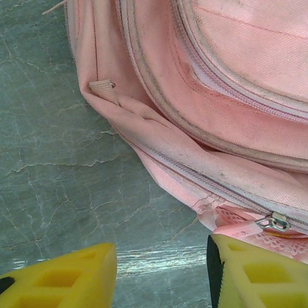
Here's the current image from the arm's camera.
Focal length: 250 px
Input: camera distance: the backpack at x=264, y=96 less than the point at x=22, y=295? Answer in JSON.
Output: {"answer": false}
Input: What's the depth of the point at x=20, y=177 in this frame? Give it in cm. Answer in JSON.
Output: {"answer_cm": 17.6}
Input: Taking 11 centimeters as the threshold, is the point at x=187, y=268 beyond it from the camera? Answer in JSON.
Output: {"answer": true}
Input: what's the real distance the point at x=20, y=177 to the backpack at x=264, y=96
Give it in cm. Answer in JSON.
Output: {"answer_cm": 16.2}
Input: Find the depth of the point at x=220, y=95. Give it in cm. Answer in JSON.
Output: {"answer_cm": 12.6}
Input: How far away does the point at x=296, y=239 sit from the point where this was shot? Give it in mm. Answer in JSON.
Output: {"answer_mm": 152}
